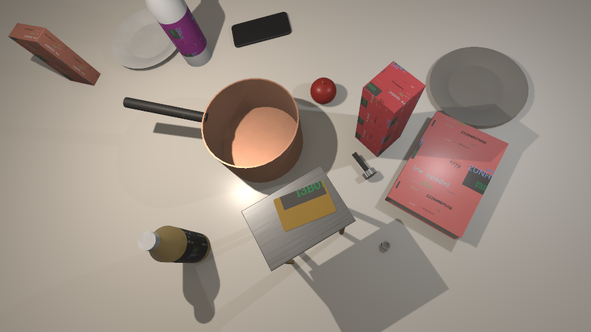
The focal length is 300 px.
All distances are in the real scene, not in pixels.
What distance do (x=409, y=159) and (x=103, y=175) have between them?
0.715 metres

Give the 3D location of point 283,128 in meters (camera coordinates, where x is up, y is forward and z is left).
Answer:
(0.088, 0.709, 0.029)

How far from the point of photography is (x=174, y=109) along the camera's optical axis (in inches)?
24.30

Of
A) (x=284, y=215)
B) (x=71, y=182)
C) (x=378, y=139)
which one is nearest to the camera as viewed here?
(x=284, y=215)

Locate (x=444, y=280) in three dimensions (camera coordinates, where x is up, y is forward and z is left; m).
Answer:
(-0.217, 0.570, -0.283)

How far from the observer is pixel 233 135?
0.720 m

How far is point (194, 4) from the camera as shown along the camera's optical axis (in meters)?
0.877

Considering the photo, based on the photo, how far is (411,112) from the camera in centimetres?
55.7

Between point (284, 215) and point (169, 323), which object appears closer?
point (284, 215)

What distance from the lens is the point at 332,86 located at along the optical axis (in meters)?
0.677

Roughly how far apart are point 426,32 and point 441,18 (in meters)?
0.057

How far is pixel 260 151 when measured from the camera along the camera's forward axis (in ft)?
2.290

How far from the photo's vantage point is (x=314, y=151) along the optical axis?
2.248 feet

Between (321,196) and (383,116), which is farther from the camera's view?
(383,116)

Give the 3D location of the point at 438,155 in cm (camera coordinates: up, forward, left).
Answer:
(2.2, 61.4, -29.2)

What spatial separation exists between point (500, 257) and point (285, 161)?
45.2 cm

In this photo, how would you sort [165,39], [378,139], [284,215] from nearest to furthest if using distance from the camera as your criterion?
1. [284,215]
2. [378,139]
3. [165,39]

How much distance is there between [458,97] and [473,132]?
10.5cm

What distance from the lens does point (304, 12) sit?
0.818 metres

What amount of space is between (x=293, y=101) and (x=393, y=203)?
0.295 metres

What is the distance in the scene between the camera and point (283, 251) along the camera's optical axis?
0.450m

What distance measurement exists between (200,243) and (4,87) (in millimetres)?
797

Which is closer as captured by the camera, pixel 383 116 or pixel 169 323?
pixel 383 116
